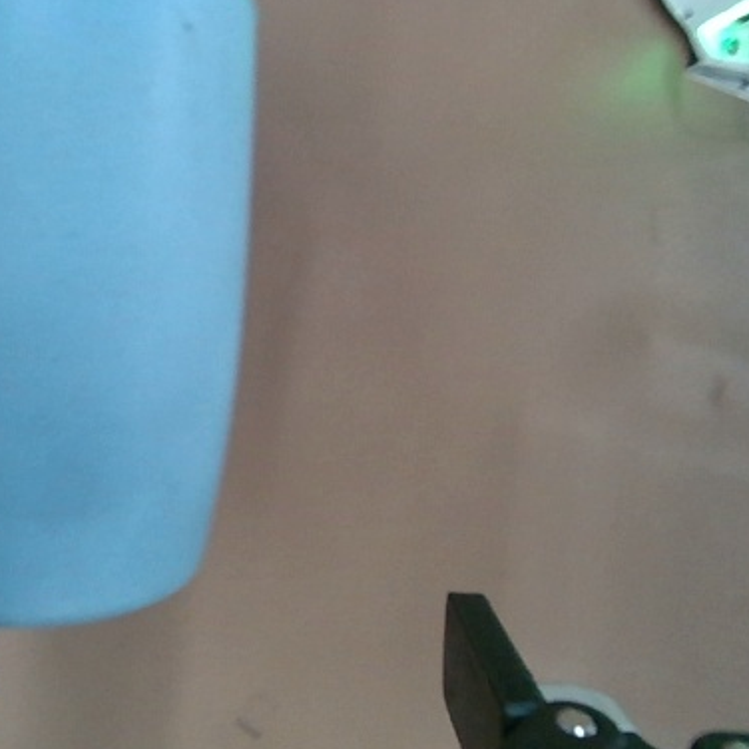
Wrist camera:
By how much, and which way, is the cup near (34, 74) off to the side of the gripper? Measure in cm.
left by 2.3 centimetres

